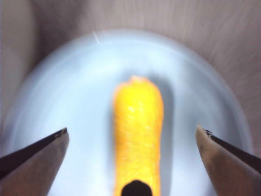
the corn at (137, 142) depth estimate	12.8 cm
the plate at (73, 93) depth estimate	17.9 cm
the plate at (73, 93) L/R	left
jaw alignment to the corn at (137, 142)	right 0.3 cm, down 0.3 cm
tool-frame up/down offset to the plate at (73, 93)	up 1.1 cm
